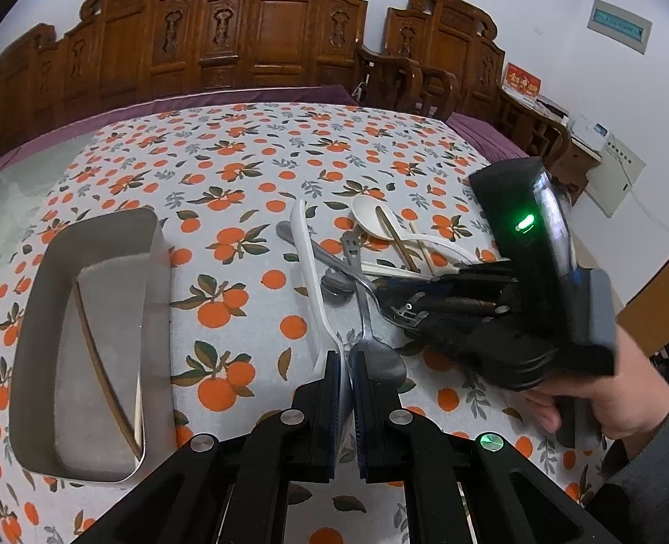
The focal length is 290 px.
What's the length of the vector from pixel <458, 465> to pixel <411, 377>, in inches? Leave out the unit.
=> 5.9
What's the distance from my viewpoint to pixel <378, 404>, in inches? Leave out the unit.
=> 3.4
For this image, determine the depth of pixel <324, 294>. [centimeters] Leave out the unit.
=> 24.4
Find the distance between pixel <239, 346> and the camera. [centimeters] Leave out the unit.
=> 20.1
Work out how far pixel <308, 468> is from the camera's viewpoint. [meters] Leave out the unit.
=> 0.062
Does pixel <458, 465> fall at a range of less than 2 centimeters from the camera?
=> No
